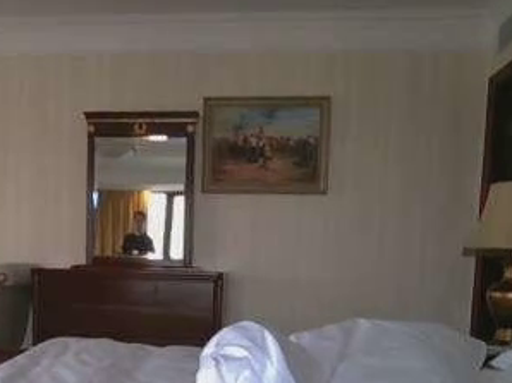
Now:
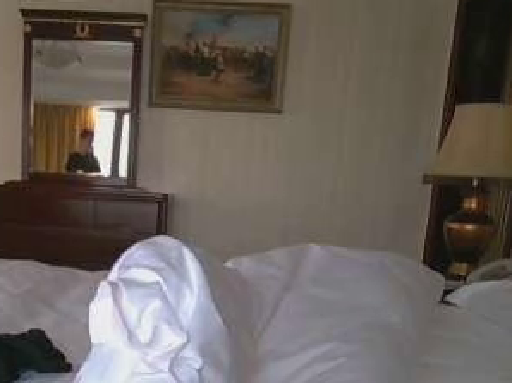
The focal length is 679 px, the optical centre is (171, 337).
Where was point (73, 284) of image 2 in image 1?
[147, 358]
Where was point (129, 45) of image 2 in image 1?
[183, 139]
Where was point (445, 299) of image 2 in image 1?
[489, 364]
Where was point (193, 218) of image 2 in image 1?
[246, 294]
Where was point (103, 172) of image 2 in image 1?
[158, 252]
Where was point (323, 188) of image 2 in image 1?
[369, 261]
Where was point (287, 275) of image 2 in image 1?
[341, 347]
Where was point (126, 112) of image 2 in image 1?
[177, 195]
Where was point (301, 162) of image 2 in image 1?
[347, 238]
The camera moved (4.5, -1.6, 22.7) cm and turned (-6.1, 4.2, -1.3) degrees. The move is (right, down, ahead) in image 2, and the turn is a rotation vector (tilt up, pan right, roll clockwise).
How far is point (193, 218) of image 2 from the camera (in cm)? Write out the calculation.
Same point in image 1: (246, 294)
Lens distortion: small
Without the rotation = (246, 294) rotated by (6.1, -4.2, 1.3) degrees = (198, 222)
Shift in x = 198 − 193 = 5 px, too small to triangulate
Depth by eye ≈ 422.3 cm
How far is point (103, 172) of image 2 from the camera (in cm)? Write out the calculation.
Same point in image 1: (158, 252)
Lens distortion: small
Without the rotation = (158, 252) rotated by (6.1, -4.2, 1.3) degrees = (110, 176)
Shift in x = 110 − 103 = 7 px, too small to triangulate
Depth by eye ≈ 416.3 cm
